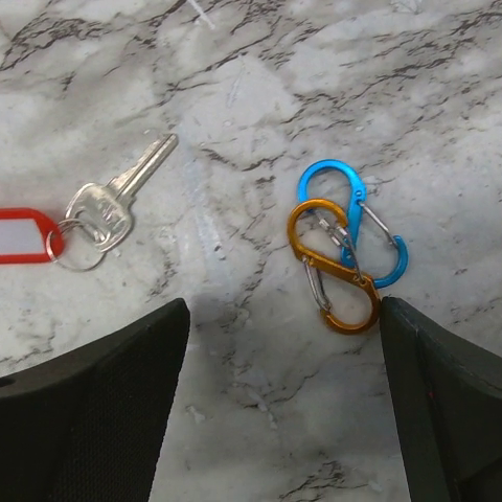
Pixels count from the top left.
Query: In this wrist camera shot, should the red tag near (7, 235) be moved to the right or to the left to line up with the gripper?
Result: Right
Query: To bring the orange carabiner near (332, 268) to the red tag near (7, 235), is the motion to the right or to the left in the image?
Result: Left
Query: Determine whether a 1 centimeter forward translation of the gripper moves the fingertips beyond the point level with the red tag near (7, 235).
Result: No
